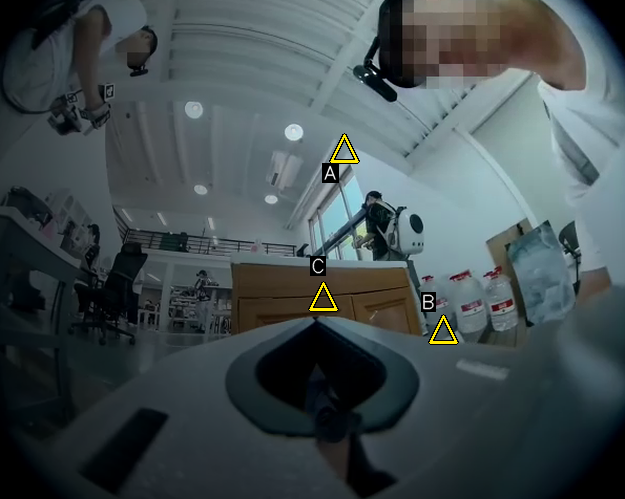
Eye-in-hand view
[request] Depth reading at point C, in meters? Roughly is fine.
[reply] About 0.4 m
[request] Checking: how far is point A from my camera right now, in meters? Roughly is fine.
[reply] About 4.2 m
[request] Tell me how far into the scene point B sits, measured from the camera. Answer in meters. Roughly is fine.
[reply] About 1.1 m
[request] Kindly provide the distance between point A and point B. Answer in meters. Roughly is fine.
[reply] About 4.9 m
